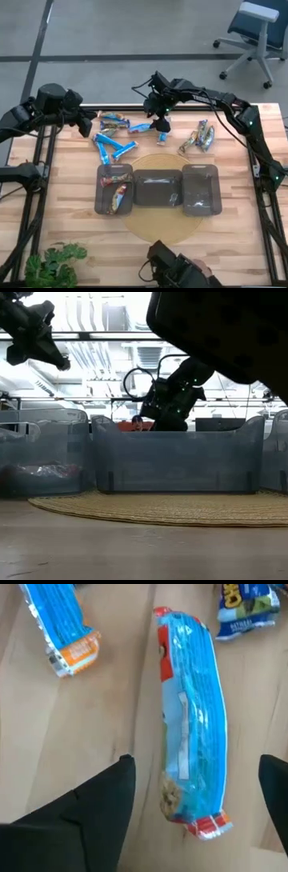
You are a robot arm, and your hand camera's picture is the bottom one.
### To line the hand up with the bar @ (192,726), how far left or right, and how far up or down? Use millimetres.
Left 3 mm, up 8 mm

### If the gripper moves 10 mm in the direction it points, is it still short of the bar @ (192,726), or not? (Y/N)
Y

